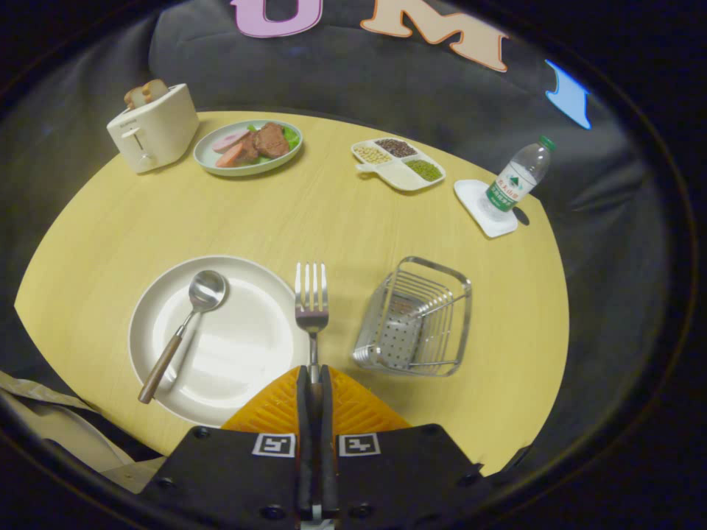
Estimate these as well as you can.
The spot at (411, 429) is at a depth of 0.06 m.
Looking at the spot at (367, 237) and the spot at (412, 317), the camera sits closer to the spot at (412, 317).
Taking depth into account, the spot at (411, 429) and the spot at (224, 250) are 0.30 m apart.
